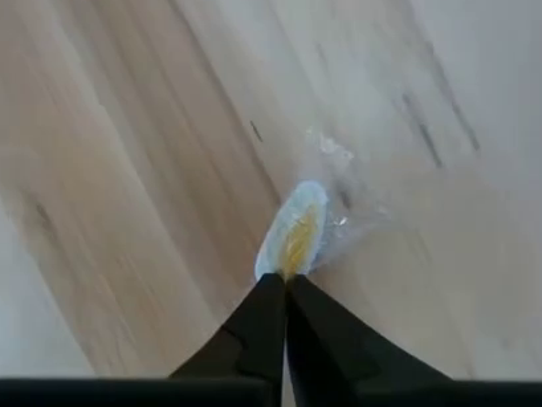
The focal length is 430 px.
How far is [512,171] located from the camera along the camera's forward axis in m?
0.117

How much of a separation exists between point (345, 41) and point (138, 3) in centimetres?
5.9

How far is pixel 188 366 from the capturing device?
61 mm

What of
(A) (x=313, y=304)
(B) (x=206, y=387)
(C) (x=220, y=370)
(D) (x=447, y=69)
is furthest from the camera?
(D) (x=447, y=69)

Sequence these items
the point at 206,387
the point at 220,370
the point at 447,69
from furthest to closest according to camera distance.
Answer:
the point at 447,69 > the point at 220,370 > the point at 206,387

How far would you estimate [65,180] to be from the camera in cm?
12.7

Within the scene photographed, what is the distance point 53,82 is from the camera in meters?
0.125

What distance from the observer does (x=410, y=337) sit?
12.2cm

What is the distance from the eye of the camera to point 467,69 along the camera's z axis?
116 millimetres

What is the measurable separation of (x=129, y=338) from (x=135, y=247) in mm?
29

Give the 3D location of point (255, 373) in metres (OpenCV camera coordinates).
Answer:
(-0.002, 0.024, 0.059)

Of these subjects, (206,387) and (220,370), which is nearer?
(206,387)

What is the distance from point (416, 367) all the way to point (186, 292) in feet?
0.262

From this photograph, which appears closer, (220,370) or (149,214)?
(220,370)

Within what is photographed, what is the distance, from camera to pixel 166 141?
124 millimetres

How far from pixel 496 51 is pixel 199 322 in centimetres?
11.0

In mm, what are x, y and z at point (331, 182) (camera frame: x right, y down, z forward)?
(17, -6, 121)

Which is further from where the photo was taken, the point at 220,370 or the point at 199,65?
the point at 199,65

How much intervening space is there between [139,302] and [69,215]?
3.4cm

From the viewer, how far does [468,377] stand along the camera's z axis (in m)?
0.122

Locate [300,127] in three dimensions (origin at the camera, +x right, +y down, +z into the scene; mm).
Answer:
(8, -21, 121)

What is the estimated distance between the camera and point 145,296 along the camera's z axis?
12.8cm
